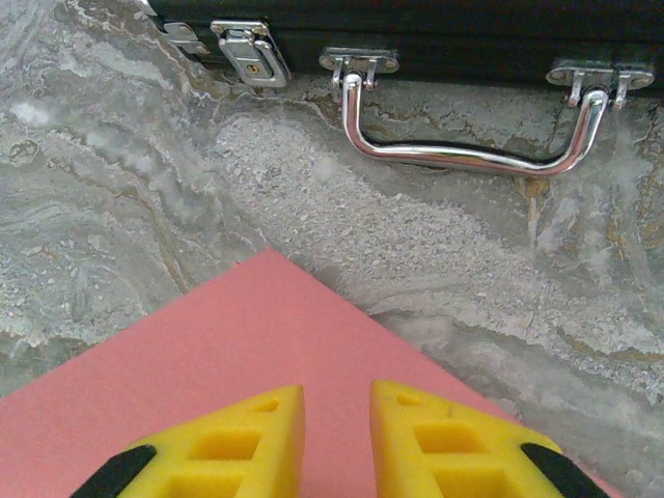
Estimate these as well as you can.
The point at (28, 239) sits 23.8 centimeters from the camera.
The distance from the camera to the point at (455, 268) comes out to 18.1 centimeters.
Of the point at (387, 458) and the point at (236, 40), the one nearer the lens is the point at (387, 458).
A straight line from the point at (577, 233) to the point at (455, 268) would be 5.2 centimeters long.
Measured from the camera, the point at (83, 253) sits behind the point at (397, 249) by 4.0 centimeters.
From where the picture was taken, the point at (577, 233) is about 17.2 centimeters away.
